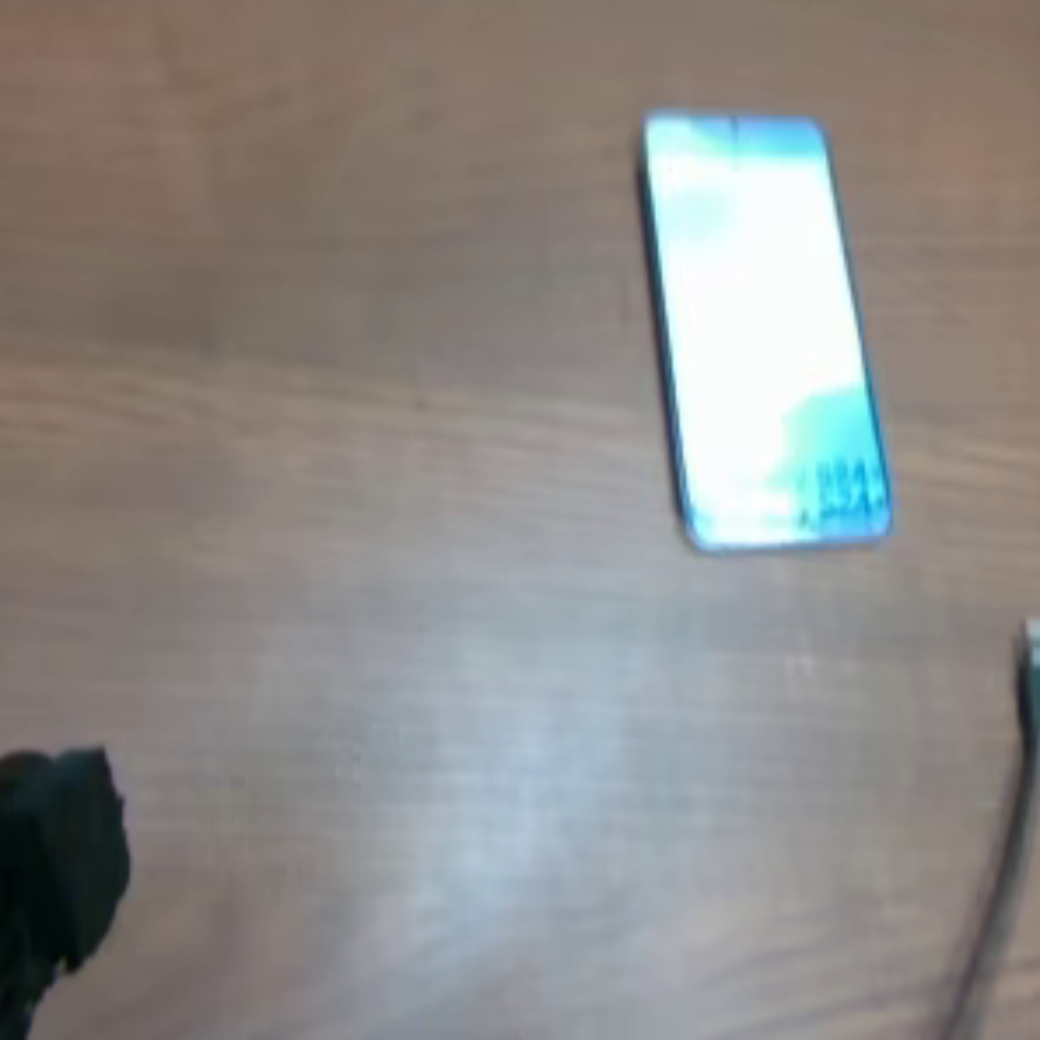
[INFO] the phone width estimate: 74 millimeters
